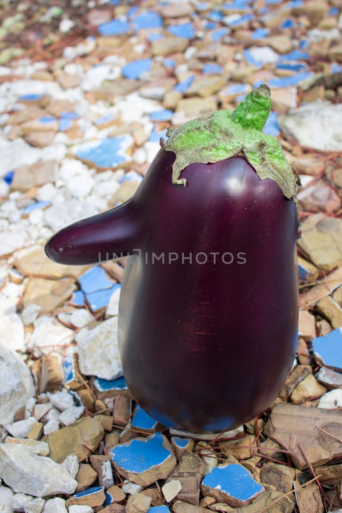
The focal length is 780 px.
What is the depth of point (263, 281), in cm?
36.1
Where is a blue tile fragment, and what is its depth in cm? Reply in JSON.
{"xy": [233, 483], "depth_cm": 39.9}
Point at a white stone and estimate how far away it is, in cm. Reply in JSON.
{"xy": [100, 351], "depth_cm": 47.2}
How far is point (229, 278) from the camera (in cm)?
35.6
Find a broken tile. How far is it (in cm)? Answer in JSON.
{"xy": [144, 459], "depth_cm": 41.2}
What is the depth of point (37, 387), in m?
0.473
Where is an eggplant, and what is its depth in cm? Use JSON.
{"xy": [204, 271], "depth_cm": 35.6}
